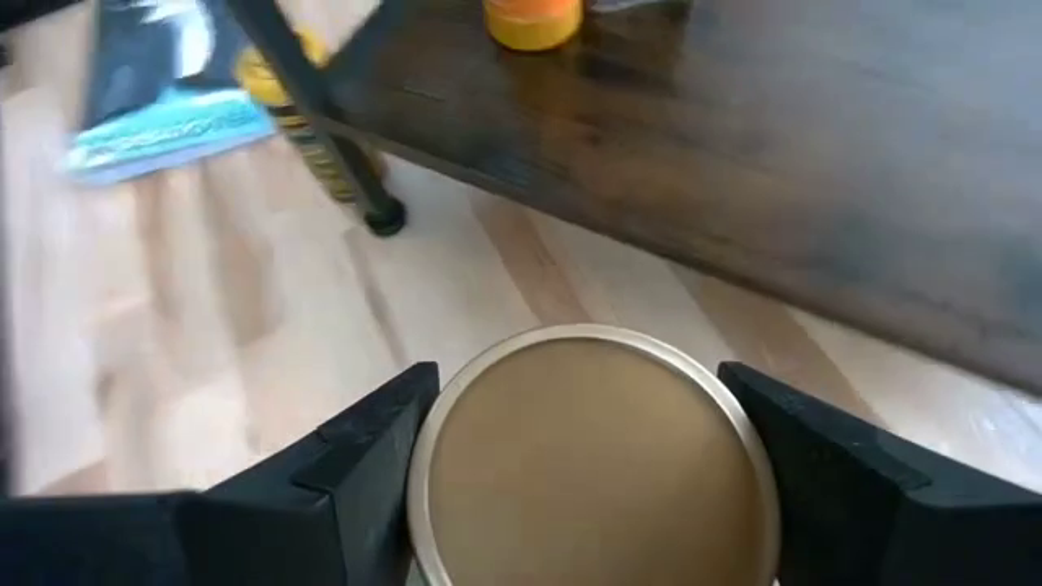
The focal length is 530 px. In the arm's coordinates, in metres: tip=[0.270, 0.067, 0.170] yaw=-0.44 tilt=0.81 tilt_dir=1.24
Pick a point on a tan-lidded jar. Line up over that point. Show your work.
Tan-lidded jar: at (590, 453)
Going straight down, the gripper lands at: (583, 386)
Gap right in the picture ≈ 0.000 m
Gap up in the picture ≈ -0.017 m
Picture right, in the arm's axes = (cos(yaw), sin(yaw)) = (cos(-0.44), sin(-0.44)) = (0.905, -0.426)
Picture up, in the arm's axes = (-sin(yaw), cos(yaw)) = (0.426, 0.905)
Move = gap right * picture right + gap up * picture up = 0.000 * (0.905, -0.426) + (-0.017) * (0.426, 0.905) = (-0.007, -0.015) m
Target = tip + move = (0.270, 0.067) + (-0.007, -0.015) = (0.263, 0.052) m
Distance to move = sqrt((-0.007)^2 + (-0.015)^2) = 0.017 m
Already lined up (within 0.02 m)? 0.017 < 0.02, so yes
